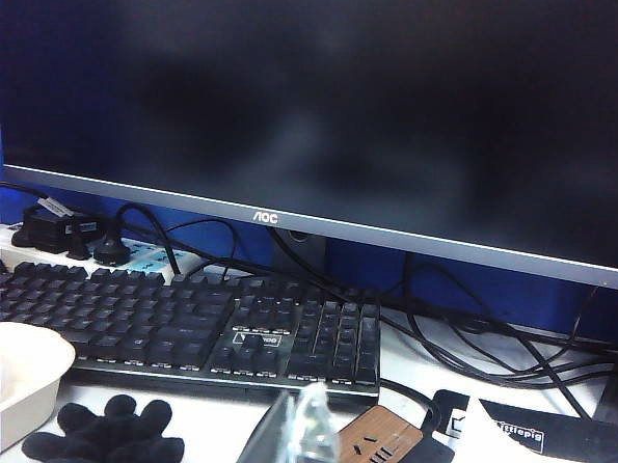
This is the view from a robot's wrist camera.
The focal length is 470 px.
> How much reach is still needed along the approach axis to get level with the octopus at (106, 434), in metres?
Approx. 0.112 metres.
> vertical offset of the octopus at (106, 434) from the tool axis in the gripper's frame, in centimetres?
18.7 centimetres down.
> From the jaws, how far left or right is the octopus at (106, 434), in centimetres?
13.6 centimetres left.
